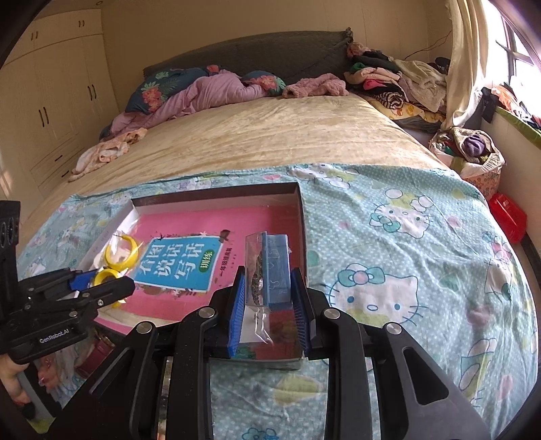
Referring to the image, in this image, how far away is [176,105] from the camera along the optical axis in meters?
1.177

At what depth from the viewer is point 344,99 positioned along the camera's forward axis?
0.958 meters

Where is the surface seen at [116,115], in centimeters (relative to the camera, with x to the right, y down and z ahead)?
(-205.7, -143.9, 196.1)

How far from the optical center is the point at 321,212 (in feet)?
0.911

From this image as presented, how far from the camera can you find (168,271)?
224 mm

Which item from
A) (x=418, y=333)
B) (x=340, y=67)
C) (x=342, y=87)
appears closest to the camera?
(x=418, y=333)

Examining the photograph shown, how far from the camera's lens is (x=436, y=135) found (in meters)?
0.971

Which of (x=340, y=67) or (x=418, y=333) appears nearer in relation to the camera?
(x=418, y=333)

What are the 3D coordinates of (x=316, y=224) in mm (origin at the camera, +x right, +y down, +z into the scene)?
(62, 3, 261)

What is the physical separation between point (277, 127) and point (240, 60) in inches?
56.36

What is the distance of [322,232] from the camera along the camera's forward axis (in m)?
0.248

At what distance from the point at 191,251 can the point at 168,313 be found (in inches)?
3.40

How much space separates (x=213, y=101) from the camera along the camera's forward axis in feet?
3.917

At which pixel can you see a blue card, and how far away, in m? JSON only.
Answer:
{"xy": [276, 267], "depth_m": 0.109}

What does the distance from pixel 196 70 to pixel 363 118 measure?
4.374ft

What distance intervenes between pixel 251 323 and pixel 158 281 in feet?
0.424

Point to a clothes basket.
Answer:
(473, 152)

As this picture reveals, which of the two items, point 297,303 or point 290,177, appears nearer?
point 297,303

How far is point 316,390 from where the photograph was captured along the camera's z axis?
0.119 metres

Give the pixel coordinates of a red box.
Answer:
[509, 217]
